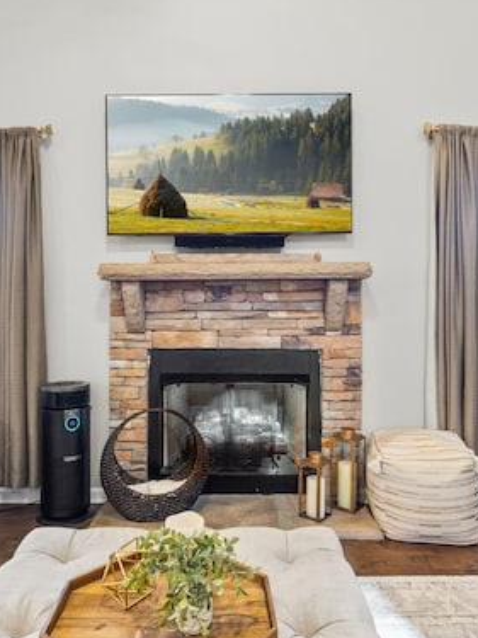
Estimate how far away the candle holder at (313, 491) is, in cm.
301.4
